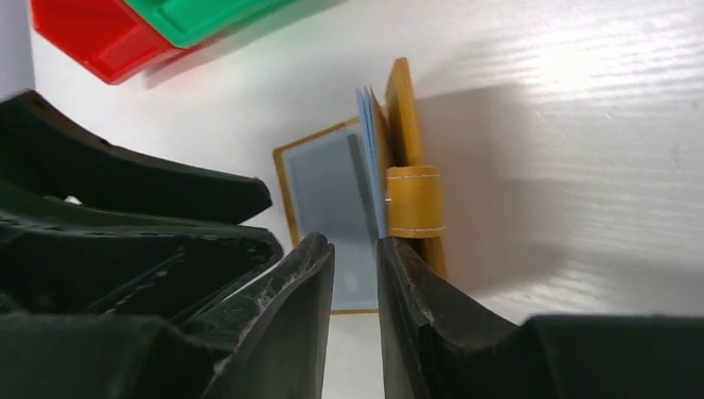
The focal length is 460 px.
Input: Does the camera see point (578, 136) at a greater distance than point (309, 247)? Format: JSON
Output: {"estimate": true}
Input: Work out how far point (632, 201) is from the camera's viewpoint. Report lengths in mm. Format: JSON
Output: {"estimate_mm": 163}
Input: Which lies at the greater depth: point (427, 73) or point (69, 66)? Format: JSON
Output: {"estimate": "point (69, 66)"}
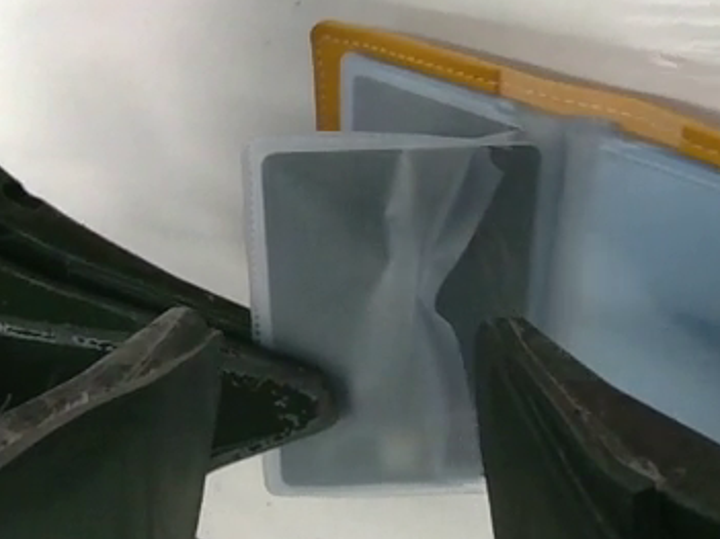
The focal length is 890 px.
Input: Does the camera see point (193, 64) at a greater distance than point (710, 283)? Format: JSON
Output: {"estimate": true}
Input: Work out how far point (333, 109) is from the camera's viewpoint. Report lengths in mm. Format: JSON
Output: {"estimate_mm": 237}
Input: Which lies at the greater depth: point (503, 445) or point (641, 62)? Format: JSON
Output: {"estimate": "point (641, 62)"}
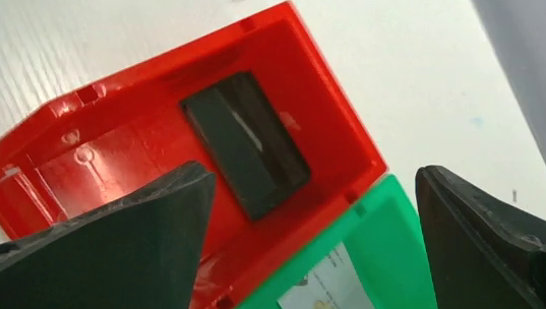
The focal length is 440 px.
Input: Does the camera see point (414, 123) at a greater distance than point (285, 230)? Format: JSON
Output: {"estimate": true}
Input: Work out how far point (121, 304) is from the camera's viewpoint. Report lengths in mm. Format: JSON
Output: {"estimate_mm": 89}
Input: Which lies at the greater depth: point (23, 16) or point (460, 251)? Format: JSON
Output: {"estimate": "point (23, 16)"}
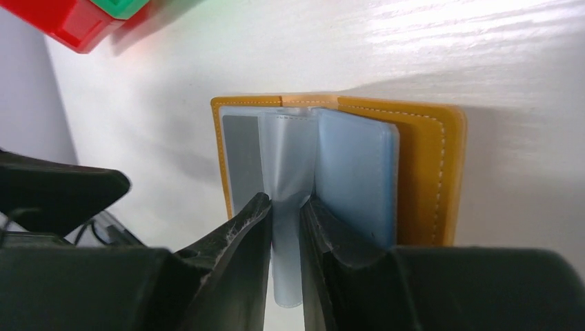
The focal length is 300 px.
Input: Does the camera see point (373, 234) at a greater distance than point (96, 84)? Format: JSON
Output: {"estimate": false}
Input: Work out how far point (443, 99) is from the camera's viewpoint. Report lengths in mm. Format: JSON
Output: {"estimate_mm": 104}
Input: Which lies at the greater depth: point (97, 36) or point (574, 231)? Format: JSON
Output: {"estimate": "point (97, 36)"}
